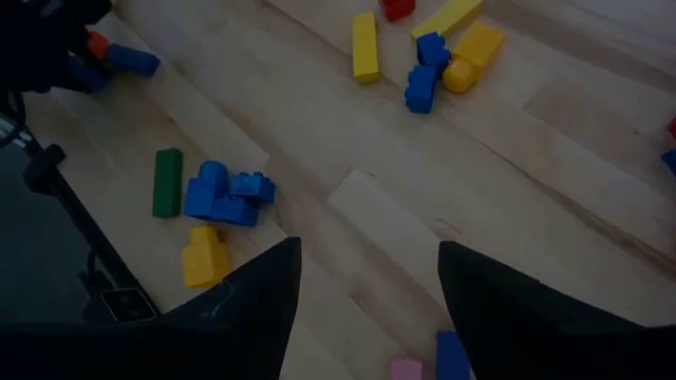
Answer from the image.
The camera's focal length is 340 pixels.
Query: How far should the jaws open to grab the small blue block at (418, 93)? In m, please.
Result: Around 0.024m across.
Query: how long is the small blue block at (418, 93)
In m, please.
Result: I'd say 0.041m.
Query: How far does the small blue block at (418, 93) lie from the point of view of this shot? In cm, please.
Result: The camera is 30.6cm from the small blue block at (418, 93).
